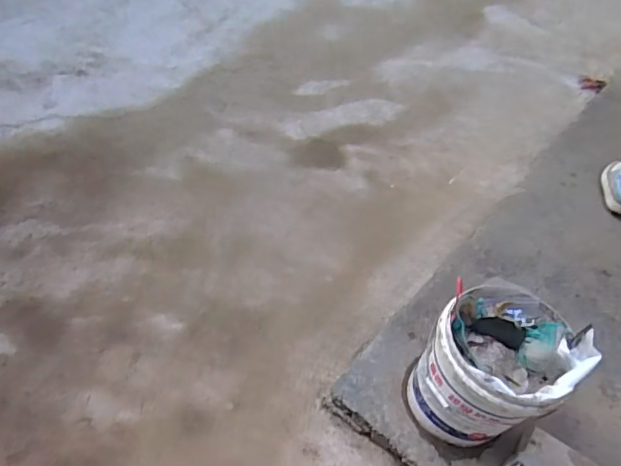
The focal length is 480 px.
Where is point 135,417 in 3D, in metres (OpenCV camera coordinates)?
(-0.448, 0.472, 1.155)

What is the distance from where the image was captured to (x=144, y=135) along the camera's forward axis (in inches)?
74.81

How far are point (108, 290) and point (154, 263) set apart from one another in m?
0.17

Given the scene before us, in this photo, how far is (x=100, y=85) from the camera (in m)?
2.05

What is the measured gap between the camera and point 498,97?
2.46 metres

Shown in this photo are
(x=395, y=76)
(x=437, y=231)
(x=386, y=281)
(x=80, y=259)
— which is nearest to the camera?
(x=80, y=259)

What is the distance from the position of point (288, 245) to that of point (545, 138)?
4.417 ft

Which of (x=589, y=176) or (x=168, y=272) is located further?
(x=589, y=176)

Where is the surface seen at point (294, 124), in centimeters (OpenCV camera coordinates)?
(-7.6, -46.3, 210.7)

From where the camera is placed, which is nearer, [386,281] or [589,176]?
[386,281]

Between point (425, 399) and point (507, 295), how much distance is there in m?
0.30

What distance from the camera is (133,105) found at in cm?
200.6

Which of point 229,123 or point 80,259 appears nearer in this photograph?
point 80,259

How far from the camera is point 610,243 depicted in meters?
1.83

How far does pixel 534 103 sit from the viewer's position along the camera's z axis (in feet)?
7.96

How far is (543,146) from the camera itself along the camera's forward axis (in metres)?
2.16

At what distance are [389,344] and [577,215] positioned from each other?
3.309 ft

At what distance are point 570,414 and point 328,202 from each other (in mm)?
972

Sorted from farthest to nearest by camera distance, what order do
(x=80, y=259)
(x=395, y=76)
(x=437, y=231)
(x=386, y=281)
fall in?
(x=395, y=76) → (x=437, y=231) → (x=386, y=281) → (x=80, y=259)

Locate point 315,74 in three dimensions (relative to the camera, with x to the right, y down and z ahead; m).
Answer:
(0.020, -0.795, 2.511)

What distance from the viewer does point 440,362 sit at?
1037mm

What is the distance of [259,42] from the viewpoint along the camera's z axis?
251.7 centimetres

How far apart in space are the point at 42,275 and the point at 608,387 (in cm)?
164.8
